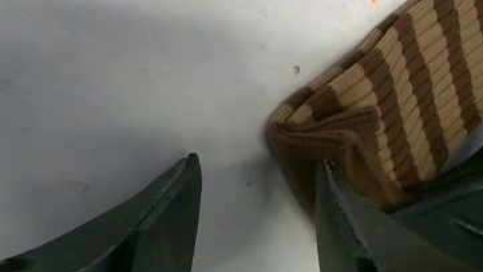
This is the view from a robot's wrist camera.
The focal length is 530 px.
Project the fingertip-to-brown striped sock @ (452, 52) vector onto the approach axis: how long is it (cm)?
7.5 cm

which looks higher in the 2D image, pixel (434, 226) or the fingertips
The fingertips

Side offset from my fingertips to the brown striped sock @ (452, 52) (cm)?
Right 7.8 cm

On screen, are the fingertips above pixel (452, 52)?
No

